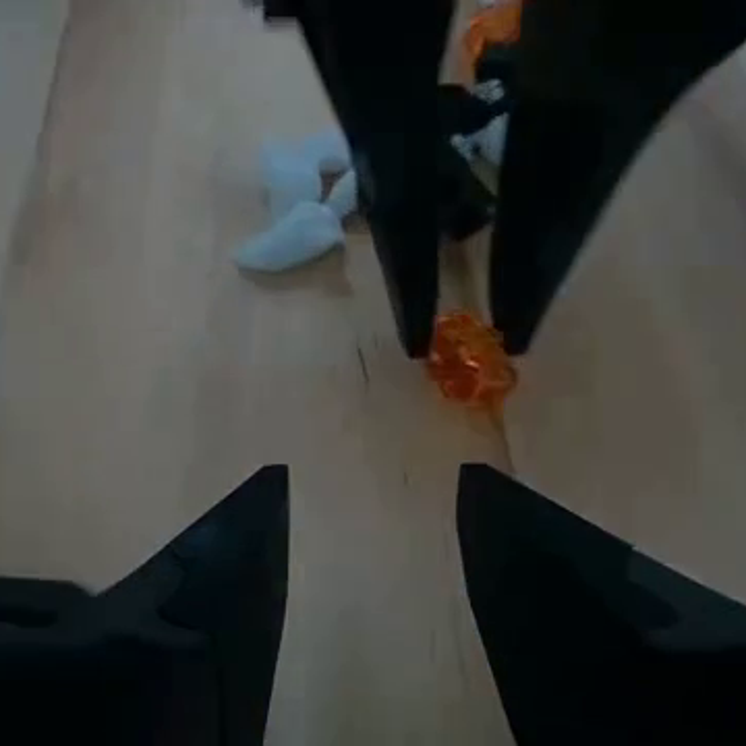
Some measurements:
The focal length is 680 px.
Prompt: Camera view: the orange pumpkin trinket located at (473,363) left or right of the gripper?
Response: To center on the orange pumpkin trinket located at (473,363), the arm must translate right.

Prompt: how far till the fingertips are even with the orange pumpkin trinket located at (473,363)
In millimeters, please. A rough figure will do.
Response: The orange pumpkin trinket located at (473,363) lies ahead of the gripper tips, along the gripper axis, by 44 mm.

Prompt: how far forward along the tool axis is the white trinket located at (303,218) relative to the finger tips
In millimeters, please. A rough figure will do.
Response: In the pointing direction, the distance still to close between the jaws and the white trinket located at (303,218) is 96 mm.

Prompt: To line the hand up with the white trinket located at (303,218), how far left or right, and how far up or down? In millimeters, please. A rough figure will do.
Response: To aim the arm at the white trinket located at (303,218), jog it 11 mm to the left and 30 mm up.

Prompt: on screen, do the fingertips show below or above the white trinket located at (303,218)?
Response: In the frame, the fingertips are below the white trinket located at (303,218).

